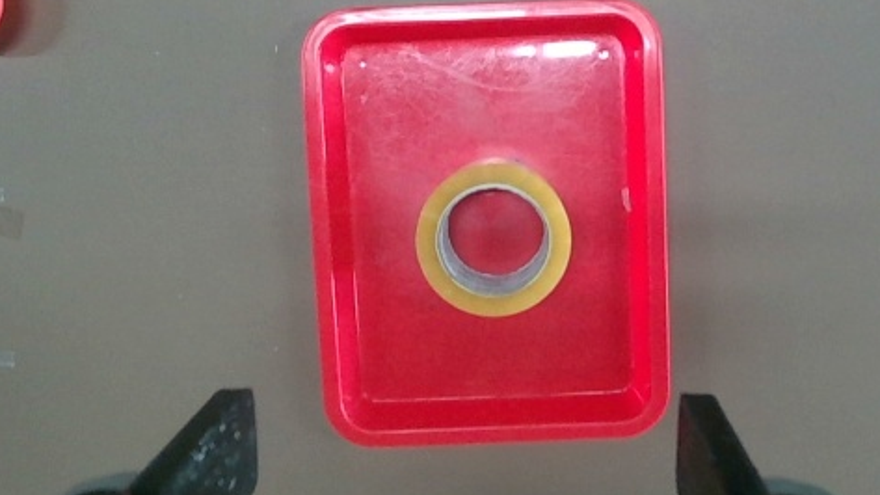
**the tape seen at (482, 294) how wide
Measure in centimeters. Round it.**
11 cm

**Can the hand, opened 20 cm, get around the red tray seen at (419, 95)?**
no

**Not the pixel distance, the real one: how far is the red tray seen at (419, 95) from the tape seen at (482, 294) in centimeters? Round it.**
16 cm

**Need depth of the red tray seen at (419, 95) from the camera. Measure in centimeters. Round it.**
56 cm

